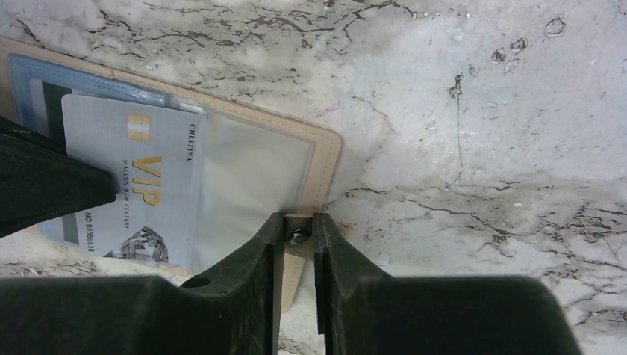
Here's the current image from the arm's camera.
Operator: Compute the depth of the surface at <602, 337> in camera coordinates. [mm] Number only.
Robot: 157
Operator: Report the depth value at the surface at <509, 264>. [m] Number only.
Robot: 0.149
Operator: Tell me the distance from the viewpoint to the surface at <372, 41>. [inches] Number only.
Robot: 4.7
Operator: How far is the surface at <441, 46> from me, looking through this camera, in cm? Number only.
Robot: 11.7
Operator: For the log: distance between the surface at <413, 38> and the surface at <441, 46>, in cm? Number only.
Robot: 1.0
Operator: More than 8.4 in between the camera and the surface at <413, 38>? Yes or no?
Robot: no
